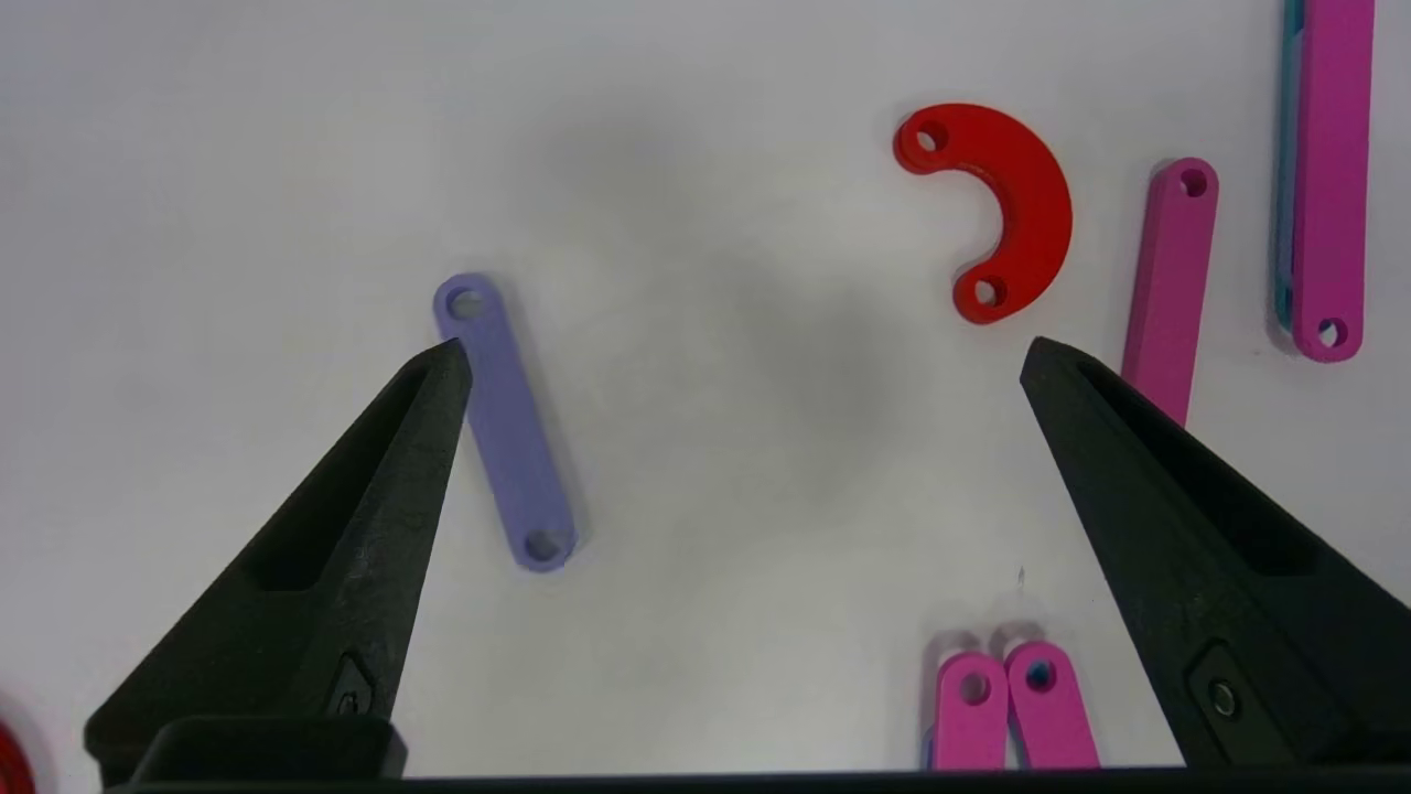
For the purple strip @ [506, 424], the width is 0.8 inches.
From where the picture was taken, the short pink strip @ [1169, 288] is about 8.6 inches away.
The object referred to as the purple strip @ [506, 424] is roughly 3.5 inches long.
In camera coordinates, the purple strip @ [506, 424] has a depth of 7.9 inches.
